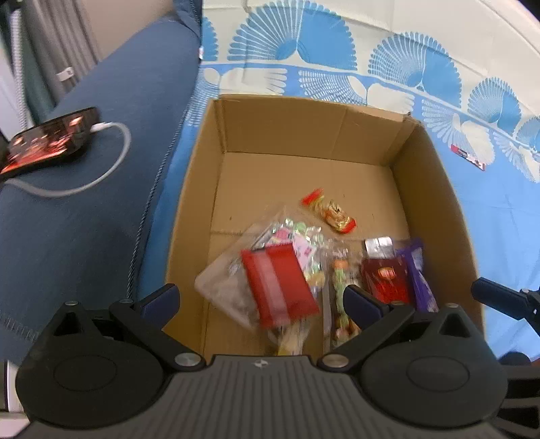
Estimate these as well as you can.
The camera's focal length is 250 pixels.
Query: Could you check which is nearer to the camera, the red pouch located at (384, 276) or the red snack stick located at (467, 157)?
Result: red pouch
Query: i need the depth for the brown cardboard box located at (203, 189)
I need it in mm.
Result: 264
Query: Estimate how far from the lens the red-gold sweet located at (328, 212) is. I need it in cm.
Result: 31.0
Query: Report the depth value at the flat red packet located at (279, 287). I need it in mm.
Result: 227
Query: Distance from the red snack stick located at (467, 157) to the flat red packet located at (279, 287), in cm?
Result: 52.4
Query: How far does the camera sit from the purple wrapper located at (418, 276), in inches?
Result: 9.6
